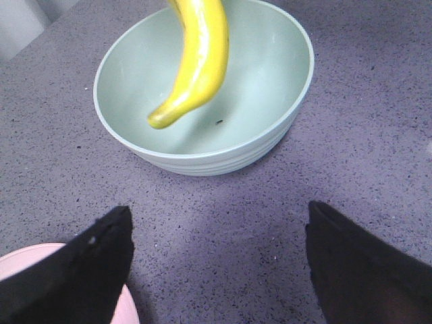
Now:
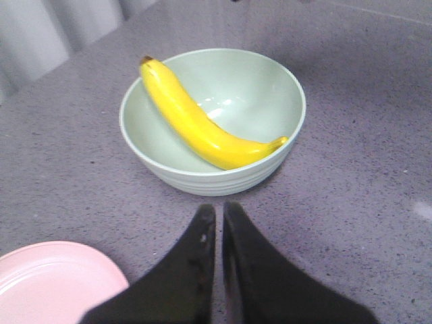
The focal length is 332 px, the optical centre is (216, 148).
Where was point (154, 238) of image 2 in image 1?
[154, 227]
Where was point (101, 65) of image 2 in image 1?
[79, 34]
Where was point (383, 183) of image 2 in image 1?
[411, 139]
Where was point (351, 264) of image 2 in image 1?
[381, 238]
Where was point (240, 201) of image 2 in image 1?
[247, 176]
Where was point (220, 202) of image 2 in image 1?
[225, 179]
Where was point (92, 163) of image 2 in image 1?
[79, 147]
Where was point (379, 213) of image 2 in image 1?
[409, 174]
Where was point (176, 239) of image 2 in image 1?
[178, 226]
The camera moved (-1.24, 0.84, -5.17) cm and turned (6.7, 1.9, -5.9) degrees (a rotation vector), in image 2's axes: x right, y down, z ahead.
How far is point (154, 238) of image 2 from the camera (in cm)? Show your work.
In image 1: (154, 227)
Lens distortion: small
With the camera's turn undone = (154, 227) rotated by (-6.7, -1.9, 5.9) degrees = (130, 262)
Shift in x = 130 - 154 = -24 px
Pixels from centre = 130 - 216 = -86 px
Depth = (focal length * move right - pixels from centre * move ahead) / shift = (332 * (-1.24) - (-86) * (-5.17)) / (-24) = (-411.68 - 444.62) / (-24) = -856.3 / (-24) = 35.7 cm
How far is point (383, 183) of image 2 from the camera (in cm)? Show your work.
In image 1: (411, 139)
Lens distortion: small
With the camera's turn undone = (411, 139) rotated by (-6.7, -1.9, 5.9) degrees = (396, 197)
Shift in y = 197 - 183 = 14 px
Pixels from centre = 197 - 148 = 49 px
Depth = (focal length * move down - pixels from centre * move ahead) / shift = (332 * 0.84 - 49 * (-5.17)) / 14 = (278.88 - (-253.33)) / 14 = 532.21 / 14 = 38.0 cm
